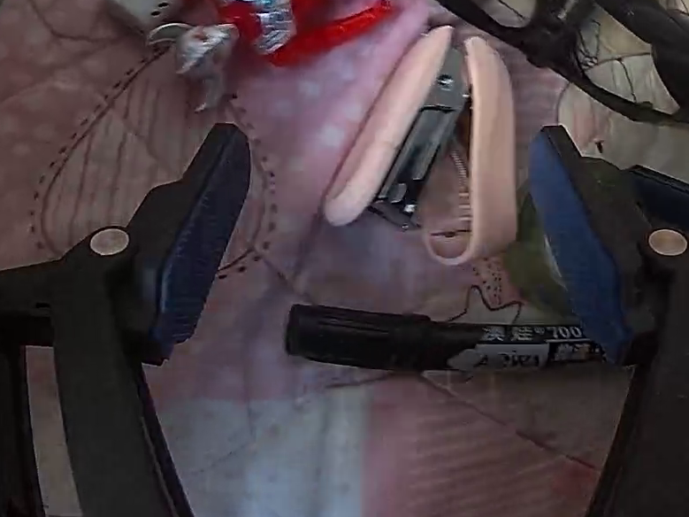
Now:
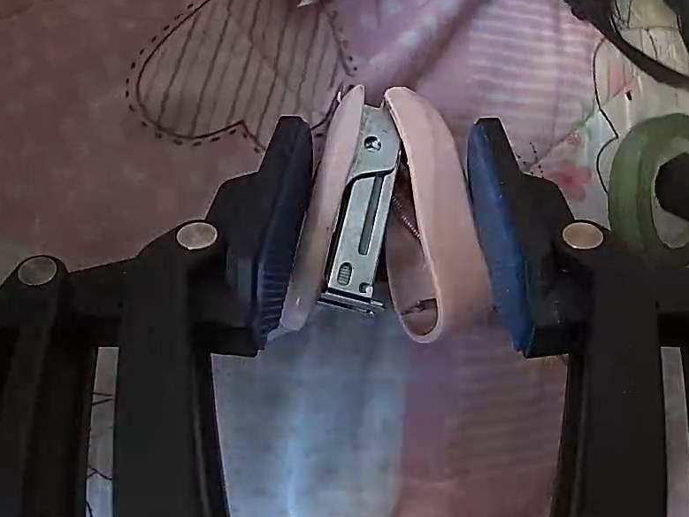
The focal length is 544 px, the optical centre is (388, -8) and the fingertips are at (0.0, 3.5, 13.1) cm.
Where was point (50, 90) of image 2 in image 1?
out of view
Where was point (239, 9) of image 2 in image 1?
[136, 120]
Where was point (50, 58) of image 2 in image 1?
out of view
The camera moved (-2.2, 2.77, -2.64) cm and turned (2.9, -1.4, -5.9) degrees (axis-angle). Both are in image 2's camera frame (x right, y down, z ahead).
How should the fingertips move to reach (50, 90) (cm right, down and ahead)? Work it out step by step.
In image 1: out of view, so can't triangulate
Estimated depth ≈ 12.1 cm
Right of the camera ≈ -8.8 cm
Down from the camera ≈ 2.6 cm
From the fingertips = (right, down, depth) - fingertips = (-8.8, 2.6, 12.1) - (0.0, 3.5, 13.1) = (-8.8, -0.9, -1.0) cm
Between the fingers? no
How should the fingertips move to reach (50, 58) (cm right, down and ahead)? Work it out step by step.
In image 1: out of view, so can't triangulate
Estimated depth ≈ 12.5 cm
Right of the camera ≈ -9.1 cm
Down from the camera ≈ 1.8 cm
From the fingertips = (right, down, depth) - fingertips = (-9.1, 1.8, 12.5) - (0.0, 3.5, 13.1) = (-9.1, -1.7, -0.6) cm
Between the fingers? no
